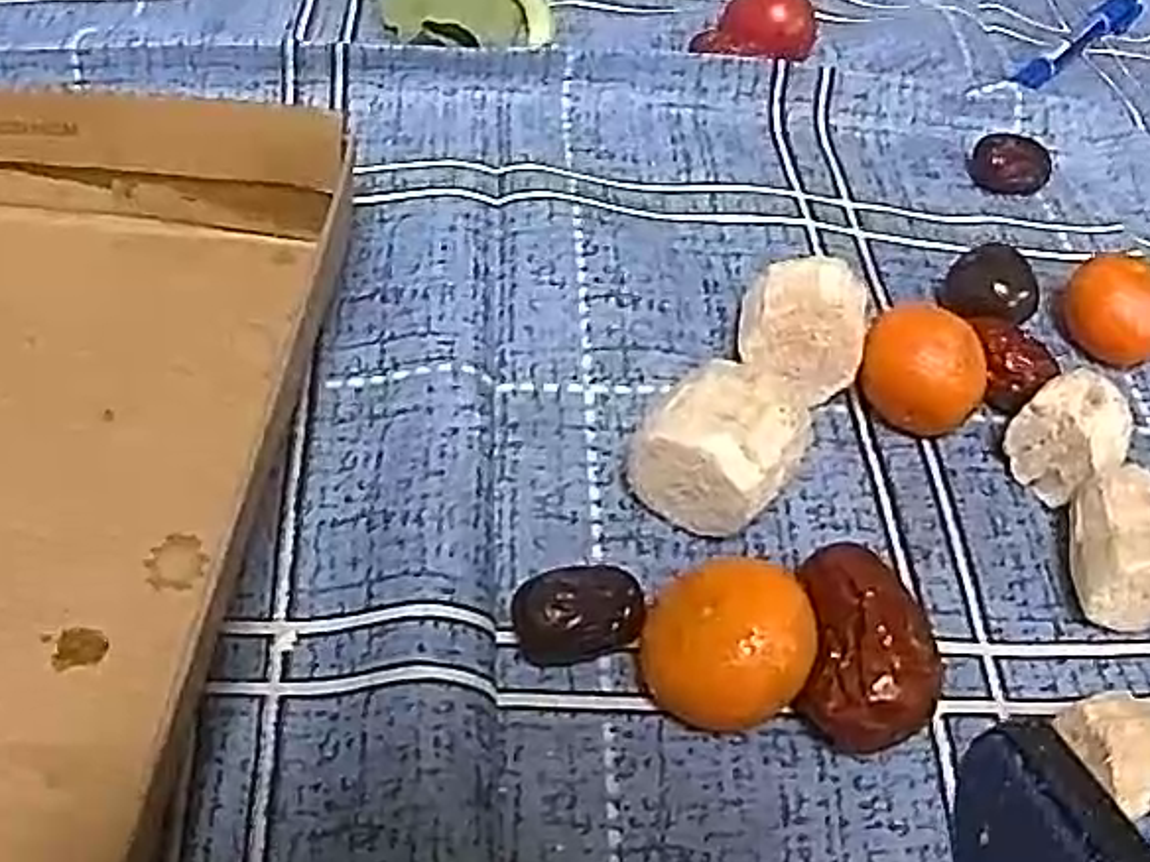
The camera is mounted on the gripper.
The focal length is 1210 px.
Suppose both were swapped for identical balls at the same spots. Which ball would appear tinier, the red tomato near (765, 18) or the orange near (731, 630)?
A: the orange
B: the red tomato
B
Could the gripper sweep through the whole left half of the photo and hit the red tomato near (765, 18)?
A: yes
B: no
B
